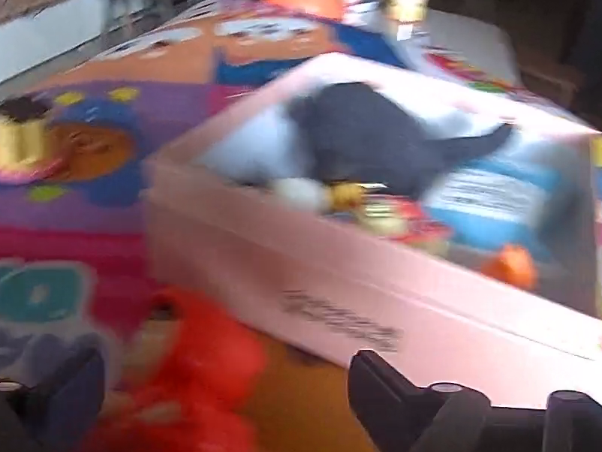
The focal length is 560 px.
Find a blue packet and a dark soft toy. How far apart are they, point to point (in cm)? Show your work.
Blue packet: at (495, 185), depth ~ 27.3 cm
Dark soft toy: at (368, 133), depth ~ 28.9 cm
Difference in the image plane ~ 7.3 cm
Depth difference = 28.9 - 27.3 = 1.6 cm
Distance = sqrt(difference in the image plane**2 + depth difference**2) = sqrt(7.3**2 + 1.6**2) = 7.5 cm
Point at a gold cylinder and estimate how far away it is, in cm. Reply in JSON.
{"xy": [19, 144], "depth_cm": 32.9}
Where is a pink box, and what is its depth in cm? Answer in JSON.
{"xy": [338, 298], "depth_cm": 21.3}
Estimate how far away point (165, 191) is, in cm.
24.0
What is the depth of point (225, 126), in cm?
28.0
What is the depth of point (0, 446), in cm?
7.0
